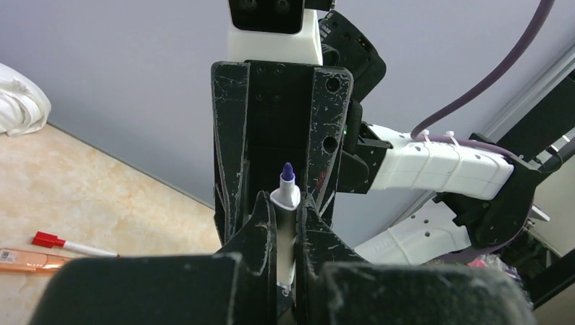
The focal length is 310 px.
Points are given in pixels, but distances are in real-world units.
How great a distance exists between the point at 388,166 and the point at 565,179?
3.783 metres

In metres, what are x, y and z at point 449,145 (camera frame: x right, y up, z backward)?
(0.188, 0.019, -0.360)

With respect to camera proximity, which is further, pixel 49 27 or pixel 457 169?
pixel 49 27

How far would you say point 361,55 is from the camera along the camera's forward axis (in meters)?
0.252

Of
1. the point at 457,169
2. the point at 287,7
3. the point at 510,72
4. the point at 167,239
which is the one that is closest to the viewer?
the point at 287,7

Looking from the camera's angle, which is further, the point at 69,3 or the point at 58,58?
the point at 58,58

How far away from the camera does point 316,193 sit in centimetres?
16.2

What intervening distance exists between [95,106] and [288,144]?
608mm

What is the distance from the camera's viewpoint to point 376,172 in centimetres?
31.6

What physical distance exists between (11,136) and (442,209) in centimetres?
66.9

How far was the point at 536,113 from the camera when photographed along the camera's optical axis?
73.6cm

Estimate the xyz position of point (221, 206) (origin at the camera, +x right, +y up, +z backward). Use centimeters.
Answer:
(-3.8, -2.6, -18.3)

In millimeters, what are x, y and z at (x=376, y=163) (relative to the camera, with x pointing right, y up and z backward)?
(89, -1, -310)

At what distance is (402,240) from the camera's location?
0.427 m

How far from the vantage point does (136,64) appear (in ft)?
2.001

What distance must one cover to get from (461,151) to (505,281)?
36.8 cm

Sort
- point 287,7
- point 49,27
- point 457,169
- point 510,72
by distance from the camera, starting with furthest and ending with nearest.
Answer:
1. point 510,72
2. point 49,27
3. point 457,169
4. point 287,7

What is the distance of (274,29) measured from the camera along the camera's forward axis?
0.178 m

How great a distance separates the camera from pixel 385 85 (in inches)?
25.00

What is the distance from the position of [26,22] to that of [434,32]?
765mm

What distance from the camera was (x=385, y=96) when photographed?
64.6 centimetres

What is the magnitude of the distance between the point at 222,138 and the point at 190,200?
0.520 metres

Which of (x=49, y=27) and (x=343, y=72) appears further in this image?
(x=49, y=27)
